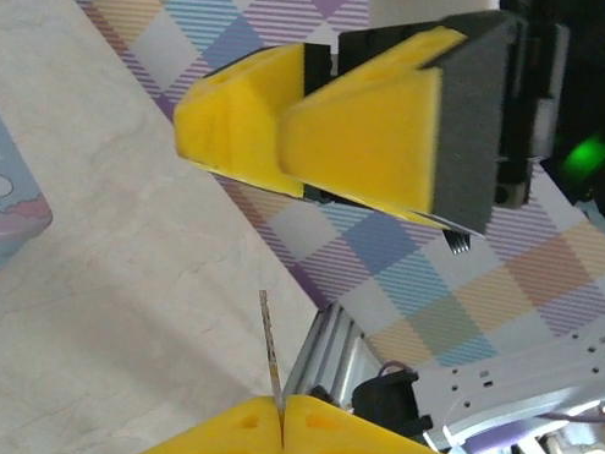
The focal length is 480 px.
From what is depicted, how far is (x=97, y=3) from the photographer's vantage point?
743 millimetres

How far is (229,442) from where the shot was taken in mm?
71

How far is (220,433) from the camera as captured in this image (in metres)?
0.074

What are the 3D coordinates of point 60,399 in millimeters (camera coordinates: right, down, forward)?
(-178, 127, 340)

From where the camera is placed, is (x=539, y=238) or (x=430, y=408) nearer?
(x=430, y=408)

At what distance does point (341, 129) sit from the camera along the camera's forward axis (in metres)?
0.112

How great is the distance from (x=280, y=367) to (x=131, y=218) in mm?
251

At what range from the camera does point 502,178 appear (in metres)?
0.168

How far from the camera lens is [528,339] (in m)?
0.767

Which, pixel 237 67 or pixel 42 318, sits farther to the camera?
pixel 42 318

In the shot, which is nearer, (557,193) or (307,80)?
(307,80)

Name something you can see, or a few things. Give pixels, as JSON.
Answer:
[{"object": "key", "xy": [270, 339]}]

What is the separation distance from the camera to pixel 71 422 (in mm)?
336

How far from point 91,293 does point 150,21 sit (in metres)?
0.496

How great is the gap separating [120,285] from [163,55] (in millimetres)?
444

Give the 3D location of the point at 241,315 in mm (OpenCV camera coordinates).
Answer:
(-74, 107, 576)

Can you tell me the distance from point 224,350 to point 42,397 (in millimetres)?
213

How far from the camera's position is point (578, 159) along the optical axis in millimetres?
240
